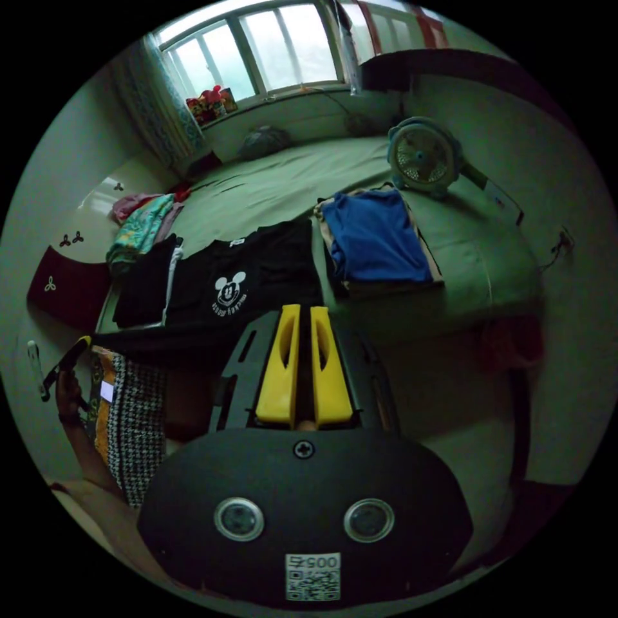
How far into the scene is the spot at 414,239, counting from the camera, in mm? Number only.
385
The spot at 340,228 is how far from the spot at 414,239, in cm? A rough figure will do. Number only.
19
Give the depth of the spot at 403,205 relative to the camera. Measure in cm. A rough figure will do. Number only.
41
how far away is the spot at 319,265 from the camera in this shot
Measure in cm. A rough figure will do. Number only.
47
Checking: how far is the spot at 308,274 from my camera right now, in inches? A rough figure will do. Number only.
18
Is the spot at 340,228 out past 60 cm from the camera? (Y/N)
N
